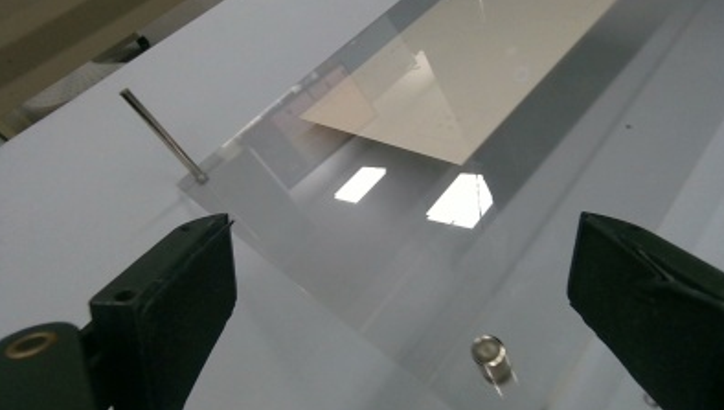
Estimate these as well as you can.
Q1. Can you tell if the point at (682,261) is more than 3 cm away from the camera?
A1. yep

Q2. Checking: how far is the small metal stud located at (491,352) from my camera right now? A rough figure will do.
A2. 10 cm, roughly.

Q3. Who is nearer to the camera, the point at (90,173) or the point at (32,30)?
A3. The point at (90,173), by the look of it.

